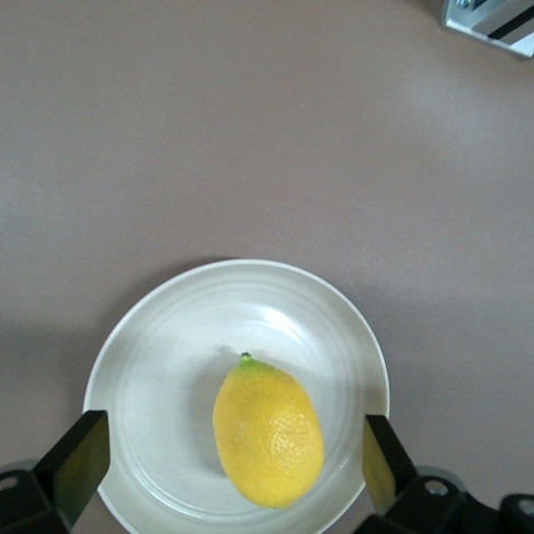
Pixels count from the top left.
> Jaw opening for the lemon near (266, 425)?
Close to 7.0 centimeters.
